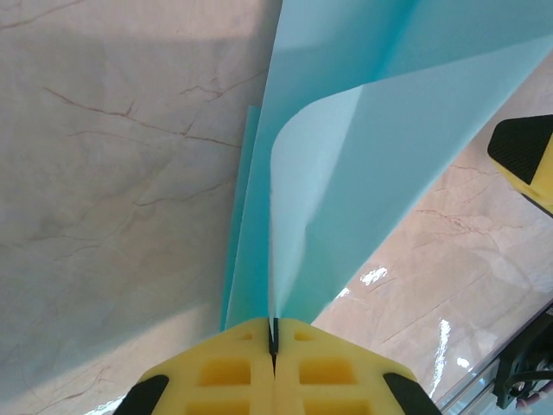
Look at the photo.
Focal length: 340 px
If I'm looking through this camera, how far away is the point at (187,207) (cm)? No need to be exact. 9 cm
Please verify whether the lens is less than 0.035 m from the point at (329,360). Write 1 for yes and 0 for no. 0
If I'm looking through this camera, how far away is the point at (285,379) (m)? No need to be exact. 0.06 m
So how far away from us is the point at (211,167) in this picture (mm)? 94 mm
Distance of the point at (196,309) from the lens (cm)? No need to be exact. 10 cm
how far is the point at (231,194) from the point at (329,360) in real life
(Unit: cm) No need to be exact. 5 cm
